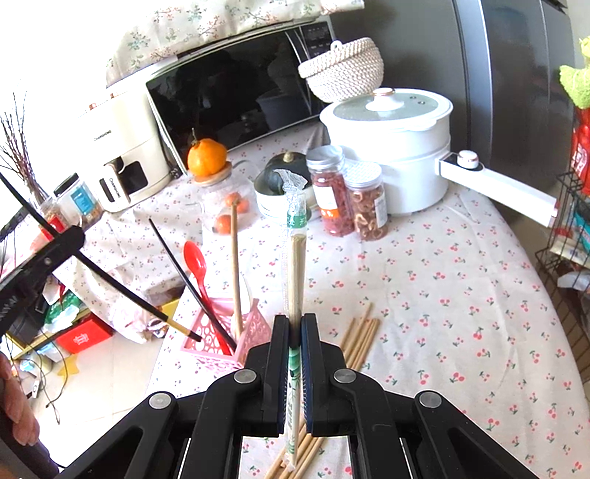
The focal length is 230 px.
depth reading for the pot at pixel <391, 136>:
35 centimetres
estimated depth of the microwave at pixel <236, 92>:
54 centimetres
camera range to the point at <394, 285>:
37 centimetres
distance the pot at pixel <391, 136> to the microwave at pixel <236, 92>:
38 centimetres
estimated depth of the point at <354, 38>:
60 centimetres
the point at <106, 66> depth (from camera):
34 centimetres
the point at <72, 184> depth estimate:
55 centimetres
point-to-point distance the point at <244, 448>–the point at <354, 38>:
94 centimetres
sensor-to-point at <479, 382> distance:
23 centimetres
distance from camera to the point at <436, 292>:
34 centimetres
